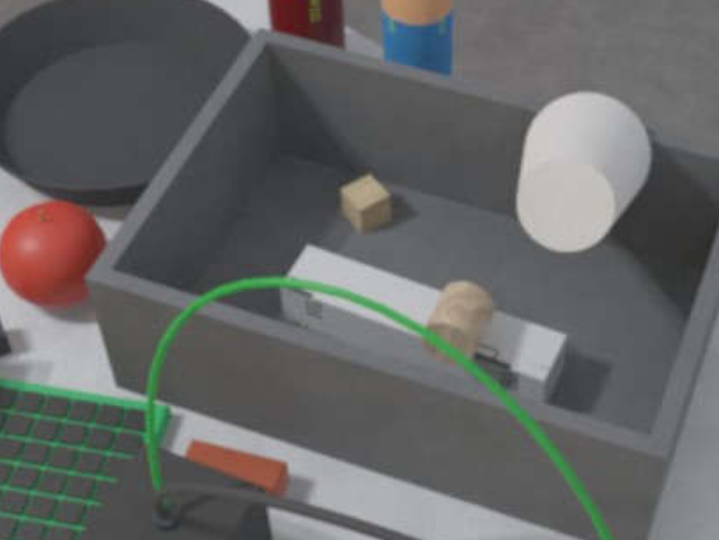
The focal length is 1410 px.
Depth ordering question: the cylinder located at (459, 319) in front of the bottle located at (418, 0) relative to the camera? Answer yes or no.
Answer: yes
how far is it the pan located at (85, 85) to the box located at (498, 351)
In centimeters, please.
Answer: approx. 45.4 cm
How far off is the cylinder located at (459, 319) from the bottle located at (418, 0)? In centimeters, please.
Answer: approx. 27.5 cm
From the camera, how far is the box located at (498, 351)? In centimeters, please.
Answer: approx. 95.5 cm
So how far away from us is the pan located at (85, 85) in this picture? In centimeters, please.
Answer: approx. 119.5 cm
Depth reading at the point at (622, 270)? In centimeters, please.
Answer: approx. 104.8 cm
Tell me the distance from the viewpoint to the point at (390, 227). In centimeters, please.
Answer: approx. 108.3 cm
